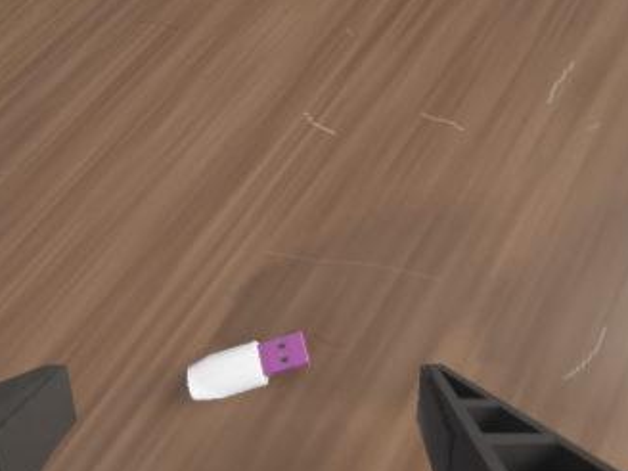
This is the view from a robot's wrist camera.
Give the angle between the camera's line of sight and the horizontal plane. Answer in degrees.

64

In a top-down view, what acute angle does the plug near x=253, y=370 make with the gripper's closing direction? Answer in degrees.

16

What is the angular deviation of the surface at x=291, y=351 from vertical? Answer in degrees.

89

